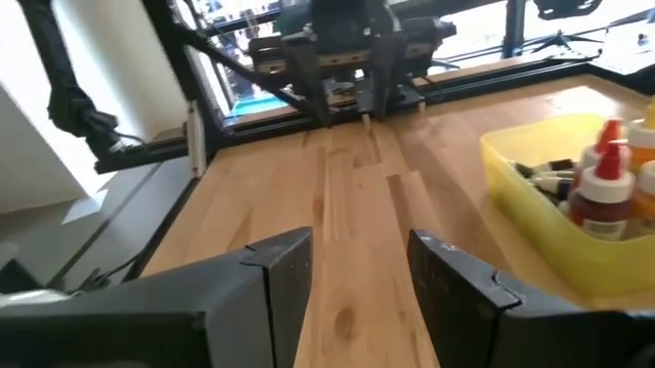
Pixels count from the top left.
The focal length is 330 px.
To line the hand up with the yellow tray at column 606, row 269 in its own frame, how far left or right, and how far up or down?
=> Right by 7.2 inches, down by 3.3 inches.
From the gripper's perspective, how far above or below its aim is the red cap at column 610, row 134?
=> Up by 0.3 inches.
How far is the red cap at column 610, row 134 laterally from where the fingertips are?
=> Right by 7.4 inches.
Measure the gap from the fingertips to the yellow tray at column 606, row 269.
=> 8.9 inches.
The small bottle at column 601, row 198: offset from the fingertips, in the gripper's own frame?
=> Right by 6.7 inches, down by 1.2 inches, forward by 4.4 inches.
